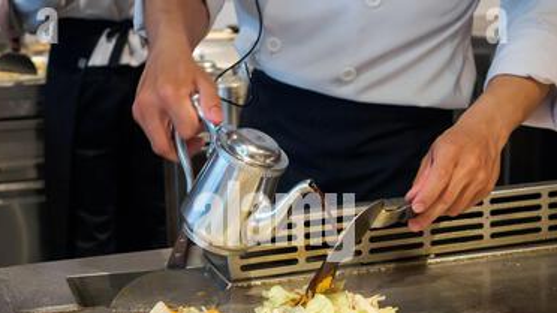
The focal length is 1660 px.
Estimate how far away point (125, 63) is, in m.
3.200
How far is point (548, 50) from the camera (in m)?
1.981
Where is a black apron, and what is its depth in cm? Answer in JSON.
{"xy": [99, 152], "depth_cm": 330.8}
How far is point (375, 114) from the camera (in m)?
2.167
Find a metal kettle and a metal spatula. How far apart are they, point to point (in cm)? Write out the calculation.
Metal kettle: at (235, 189), depth ~ 178.1 cm
Metal spatula: at (354, 238), depth ~ 190.6 cm
Offset across the image ~ 14.3 cm
Depth offset = 190.6 - 178.1 = 12.5 cm
Straight-line distance = sqrt(offset across the image**2 + depth offset**2) = sqrt(14.3**2 + 12.5**2) = 19.0 cm
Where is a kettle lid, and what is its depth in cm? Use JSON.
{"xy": [252, 147], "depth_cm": 177.0}
